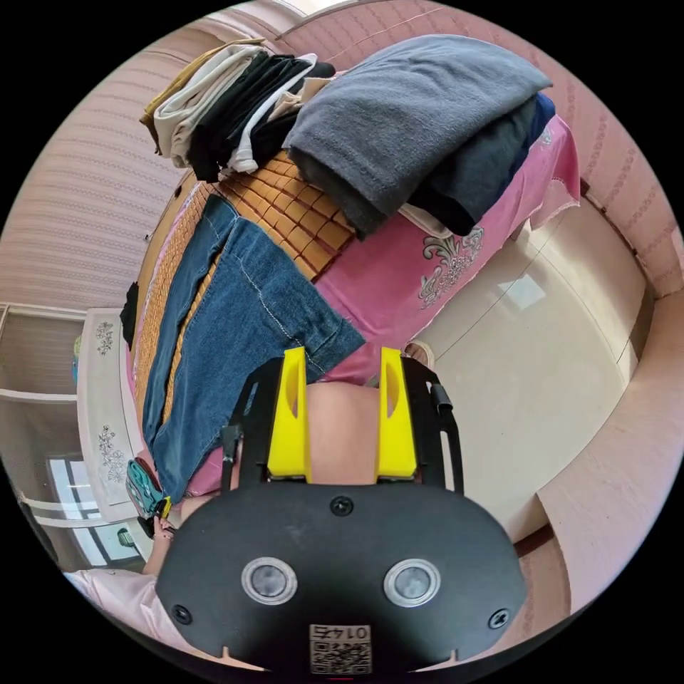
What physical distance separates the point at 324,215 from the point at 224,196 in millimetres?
333

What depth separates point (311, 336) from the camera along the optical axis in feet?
0.58

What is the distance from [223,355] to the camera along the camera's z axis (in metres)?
0.24

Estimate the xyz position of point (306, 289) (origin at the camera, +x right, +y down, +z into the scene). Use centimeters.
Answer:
(-3.3, -5.4, 17.4)

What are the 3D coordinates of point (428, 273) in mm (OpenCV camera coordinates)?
(79, -71, 167)

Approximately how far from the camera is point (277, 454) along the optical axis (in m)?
0.06

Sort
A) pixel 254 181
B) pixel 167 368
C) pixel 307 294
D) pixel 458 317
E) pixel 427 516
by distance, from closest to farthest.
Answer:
pixel 427 516, pixel 307 294, pixel 254 181, pixel 167 368, pixel 458 317

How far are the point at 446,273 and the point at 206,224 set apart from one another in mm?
448

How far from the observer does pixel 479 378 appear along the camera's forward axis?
50.2cm

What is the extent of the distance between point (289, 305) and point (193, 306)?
0.26 meters

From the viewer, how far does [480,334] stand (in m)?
0.51

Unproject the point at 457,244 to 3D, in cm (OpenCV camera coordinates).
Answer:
(10.6, -9.8, 15.4)

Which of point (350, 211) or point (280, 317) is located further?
point (280, 317)

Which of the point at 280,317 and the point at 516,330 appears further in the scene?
the point at 516,330

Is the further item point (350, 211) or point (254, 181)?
point (254, 181)

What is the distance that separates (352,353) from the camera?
0.18m

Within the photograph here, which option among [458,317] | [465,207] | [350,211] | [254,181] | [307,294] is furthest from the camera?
[458,317]

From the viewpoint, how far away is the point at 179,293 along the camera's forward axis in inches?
13.98

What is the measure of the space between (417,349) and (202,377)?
551 mm

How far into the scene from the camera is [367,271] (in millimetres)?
165

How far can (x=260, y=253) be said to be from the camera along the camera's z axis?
8.11 inches

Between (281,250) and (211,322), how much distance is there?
0.15 m

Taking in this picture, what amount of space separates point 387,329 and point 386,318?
0.040ft
